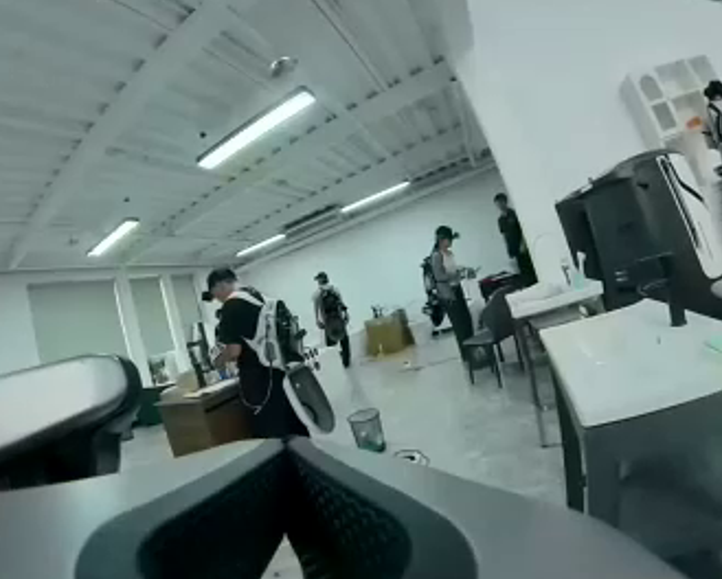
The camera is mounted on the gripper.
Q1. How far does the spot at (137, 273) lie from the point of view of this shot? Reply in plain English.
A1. 4.06 metres or so.

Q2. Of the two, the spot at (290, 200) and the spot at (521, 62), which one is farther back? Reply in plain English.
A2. The spot at (290, 200) is farther.

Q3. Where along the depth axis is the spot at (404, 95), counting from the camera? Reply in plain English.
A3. Approximately 2.89 metres.

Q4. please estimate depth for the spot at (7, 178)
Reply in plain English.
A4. Around 1.75 metres.

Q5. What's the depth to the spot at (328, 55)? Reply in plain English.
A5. Maybe 2.20 metres.

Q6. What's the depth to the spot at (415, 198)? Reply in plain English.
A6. The depth is 4.71 metres.

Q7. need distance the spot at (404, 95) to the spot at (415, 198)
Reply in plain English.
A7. Close to 1.92 metres.

